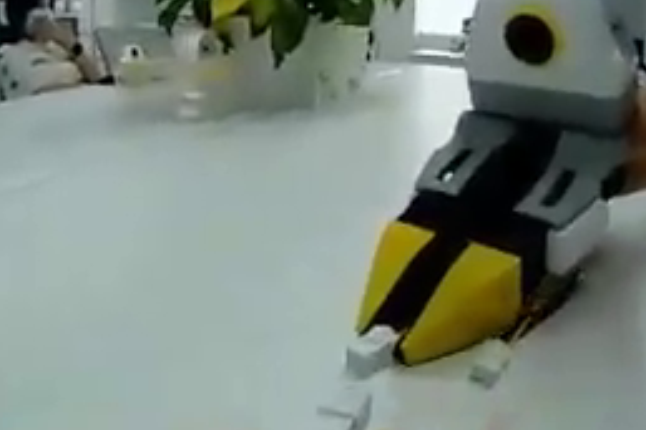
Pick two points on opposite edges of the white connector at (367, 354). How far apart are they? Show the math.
Real span ≈ 2.0 cm
Endpoints: (346, 367), (398, 337)
Apparent span = √((398 - 346)² + (367 - 337)²) = 60 px
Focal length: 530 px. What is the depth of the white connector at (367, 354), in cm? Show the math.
Distance = focal length × real span / apparent span = 530 × 2.0 / 60 = 17.7 cm
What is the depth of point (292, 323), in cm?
19.7
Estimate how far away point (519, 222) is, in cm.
18.8
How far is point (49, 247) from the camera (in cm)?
25.6
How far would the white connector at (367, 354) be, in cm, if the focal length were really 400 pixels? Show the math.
Distance = focal length × real span / apparent span = 400 × 2.0 / 60 = 13.3 cm
